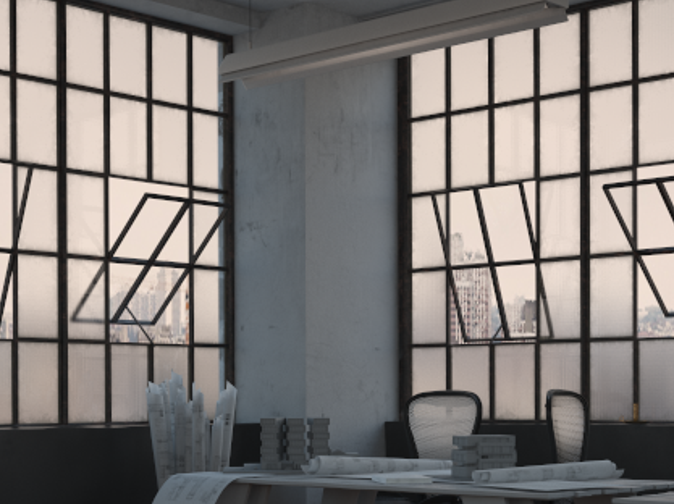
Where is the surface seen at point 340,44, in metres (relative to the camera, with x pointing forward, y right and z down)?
(6.57, 0.01, -0.92)

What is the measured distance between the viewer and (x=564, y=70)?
8.04 metres

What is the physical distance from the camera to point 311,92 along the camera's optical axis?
26.9 feet

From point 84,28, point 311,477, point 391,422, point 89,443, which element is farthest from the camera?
point 391,422

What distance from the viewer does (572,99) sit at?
7998 mm

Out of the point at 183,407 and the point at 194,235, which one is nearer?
the point at 183,407

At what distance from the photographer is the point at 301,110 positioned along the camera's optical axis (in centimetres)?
816

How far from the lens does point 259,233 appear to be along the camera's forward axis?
832cm

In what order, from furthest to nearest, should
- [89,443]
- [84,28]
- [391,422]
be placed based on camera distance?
[391,422] → [84,28] → [89,443]

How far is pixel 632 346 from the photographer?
761 centimetres

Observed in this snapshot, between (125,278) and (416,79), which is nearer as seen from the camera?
(125,278)

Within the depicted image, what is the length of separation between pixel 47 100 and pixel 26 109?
0.48ft

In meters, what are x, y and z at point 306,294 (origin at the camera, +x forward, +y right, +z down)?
(8.05, -0.17, 0.24)

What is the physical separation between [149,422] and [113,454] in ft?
1.79

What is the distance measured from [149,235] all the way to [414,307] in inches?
68.2

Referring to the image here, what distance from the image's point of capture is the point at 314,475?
6400 mm

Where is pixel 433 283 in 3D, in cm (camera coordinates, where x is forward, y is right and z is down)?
(853, 57, 19)

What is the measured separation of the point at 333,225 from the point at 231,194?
2.15ft

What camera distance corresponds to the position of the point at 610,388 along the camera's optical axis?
25.2ft

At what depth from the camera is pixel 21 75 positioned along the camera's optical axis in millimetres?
7418

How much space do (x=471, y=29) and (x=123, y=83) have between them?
241 centimetres

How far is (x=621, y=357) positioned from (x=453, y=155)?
1.63 metres
